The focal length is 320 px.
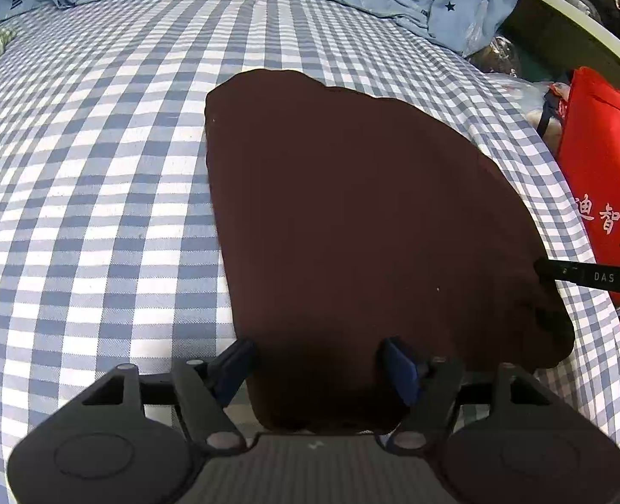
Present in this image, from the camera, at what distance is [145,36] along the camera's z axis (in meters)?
0.374

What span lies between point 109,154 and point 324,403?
29.4cm

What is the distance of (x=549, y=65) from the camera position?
728 millimetres

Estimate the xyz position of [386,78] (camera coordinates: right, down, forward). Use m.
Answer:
(0.122, -0.288, 0.458)

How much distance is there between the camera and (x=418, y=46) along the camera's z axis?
617 mm

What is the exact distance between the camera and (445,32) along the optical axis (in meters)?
0.694

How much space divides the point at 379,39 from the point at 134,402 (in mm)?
743

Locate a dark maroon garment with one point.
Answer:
(356, 223)

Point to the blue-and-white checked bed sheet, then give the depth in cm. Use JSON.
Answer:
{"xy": [91, 198], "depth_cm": 23.5}

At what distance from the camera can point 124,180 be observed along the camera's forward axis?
255mm

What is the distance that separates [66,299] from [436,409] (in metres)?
0.249

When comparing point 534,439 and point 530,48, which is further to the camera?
point 530,48

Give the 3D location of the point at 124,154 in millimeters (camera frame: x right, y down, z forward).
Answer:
(-183, -98, 266)

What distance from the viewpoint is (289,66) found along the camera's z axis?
1.280 ft

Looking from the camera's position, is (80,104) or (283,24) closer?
(80,104)

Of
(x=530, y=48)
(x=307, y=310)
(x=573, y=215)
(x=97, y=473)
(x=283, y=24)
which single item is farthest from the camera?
(x=530, y=48)

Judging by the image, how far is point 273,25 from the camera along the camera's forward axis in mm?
475

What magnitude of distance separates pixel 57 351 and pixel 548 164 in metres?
0.724

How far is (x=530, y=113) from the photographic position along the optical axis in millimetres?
552
